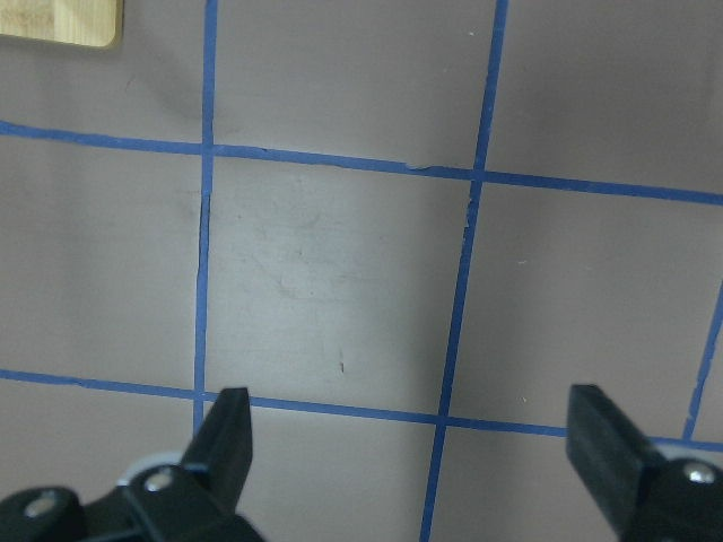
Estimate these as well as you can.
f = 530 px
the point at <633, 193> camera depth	462 millimetres
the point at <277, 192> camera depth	469 millimetres
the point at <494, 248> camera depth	476 millimetres
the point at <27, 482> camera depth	539 millimetres
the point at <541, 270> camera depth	479 millimetres
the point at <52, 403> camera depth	519 millimetres
